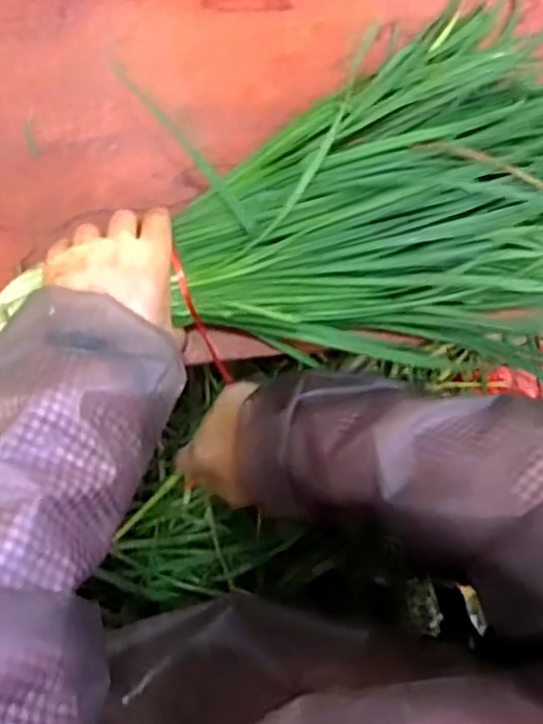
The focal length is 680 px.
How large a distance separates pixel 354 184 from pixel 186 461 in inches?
10.06

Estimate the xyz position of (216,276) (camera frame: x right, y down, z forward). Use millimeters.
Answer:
(-40, -62, 476)

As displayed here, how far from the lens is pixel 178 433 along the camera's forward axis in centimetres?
64.8

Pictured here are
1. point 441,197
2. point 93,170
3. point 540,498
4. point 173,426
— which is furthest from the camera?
point 173,426

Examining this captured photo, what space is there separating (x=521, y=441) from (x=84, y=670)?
25.8cm

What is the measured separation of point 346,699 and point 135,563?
1.094 feet

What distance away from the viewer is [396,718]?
30.9 cm

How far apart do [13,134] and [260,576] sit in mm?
427

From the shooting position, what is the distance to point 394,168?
0.492 meters

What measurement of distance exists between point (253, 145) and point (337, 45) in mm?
116

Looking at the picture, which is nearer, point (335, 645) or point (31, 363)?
point (31, 363)

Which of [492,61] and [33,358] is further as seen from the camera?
[492,61]

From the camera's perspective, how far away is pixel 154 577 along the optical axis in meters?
0.620

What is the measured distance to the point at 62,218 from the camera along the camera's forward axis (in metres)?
0.535

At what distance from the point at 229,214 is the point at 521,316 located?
0.802ft

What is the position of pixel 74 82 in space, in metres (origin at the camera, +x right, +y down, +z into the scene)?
(-0.166, -0.237, 0.537)

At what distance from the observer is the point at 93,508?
1.290 ft

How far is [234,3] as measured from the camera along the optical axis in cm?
55.4

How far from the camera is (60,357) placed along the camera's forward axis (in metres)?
0.404

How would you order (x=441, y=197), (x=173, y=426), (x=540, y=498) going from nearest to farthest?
1. (x=540, y=498)
2. (x=441, y=197)
3. (x=173, y=426)

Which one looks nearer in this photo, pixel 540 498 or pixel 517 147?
pixel 540 498

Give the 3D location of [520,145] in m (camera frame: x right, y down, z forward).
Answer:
(0.190, -0.168, 0.518)

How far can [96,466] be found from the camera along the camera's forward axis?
15.44 inches
